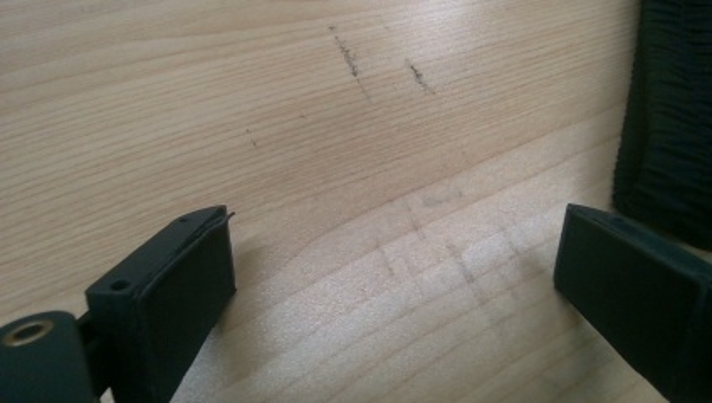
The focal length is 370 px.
The spot at (59, 37) has a depth from the camera of 14.8 centimeters.
The depth of the spot at (487, 353) is 9.7 centimeters.
Of the spot at (627, 101) and the spot at (368, 254), the lower depth value goes to the spot at (368, 254).
The distance between the lens and the spot at (346, 340) is 9.8 centimeters.
The camera's distance to the spot at (600, 62) comes out to 14.2 centimeters.
Relative to the camera, the spot at (96, 251) sits at a depth of 10.9 centimeters.
